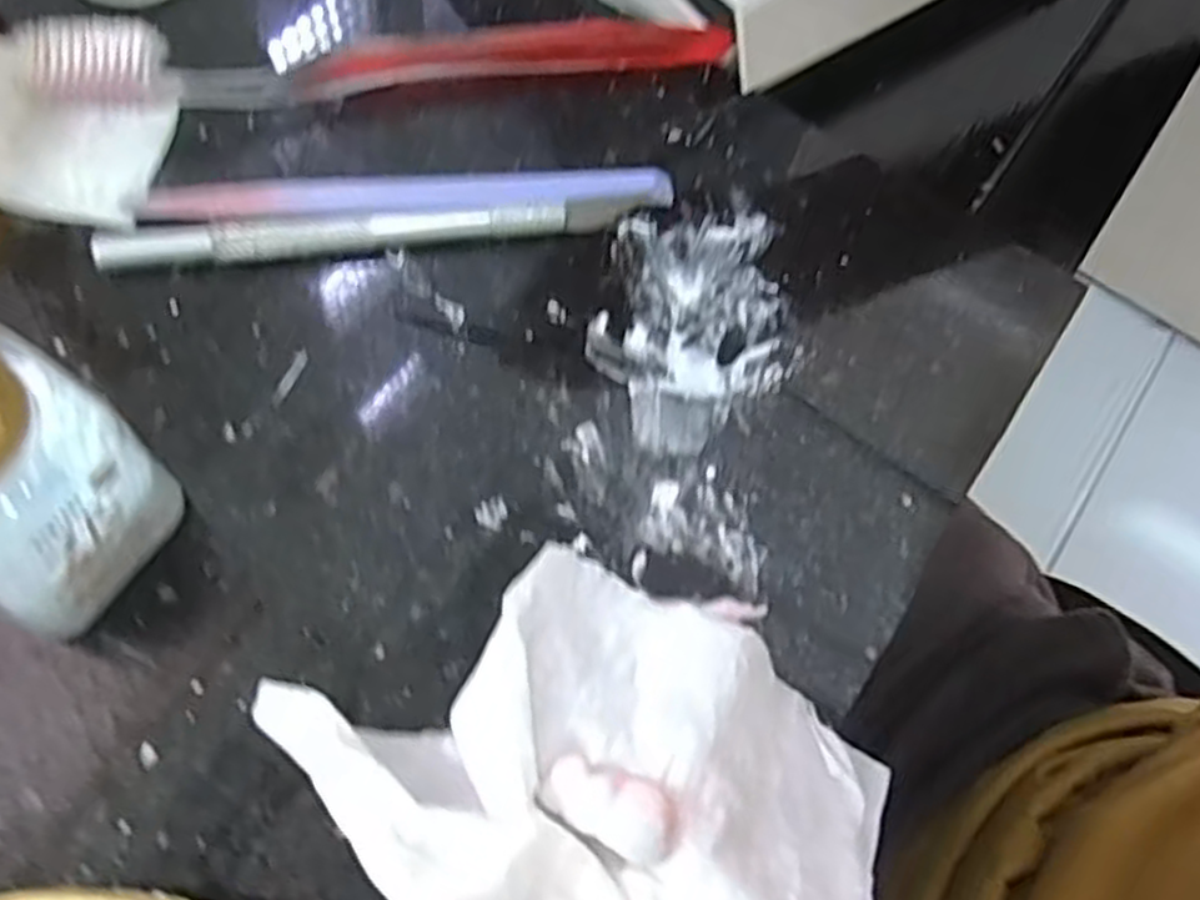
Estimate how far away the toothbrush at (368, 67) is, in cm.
25.2
